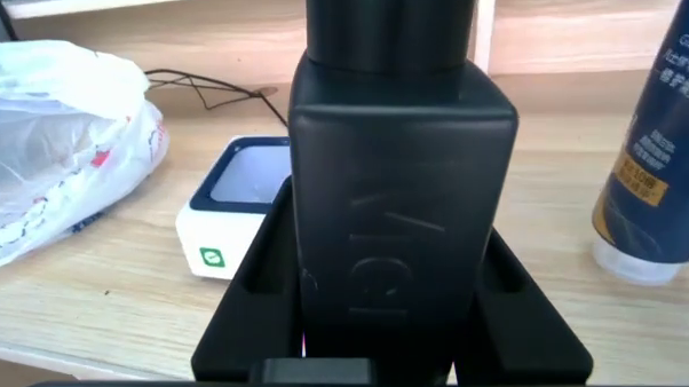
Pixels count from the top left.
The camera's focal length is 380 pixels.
> What's the range from the camera to the spot at pixel (678, 93)?
165 millimetres
> Is the blue tube less than 92 millimetres away from where the picture was taken?
no
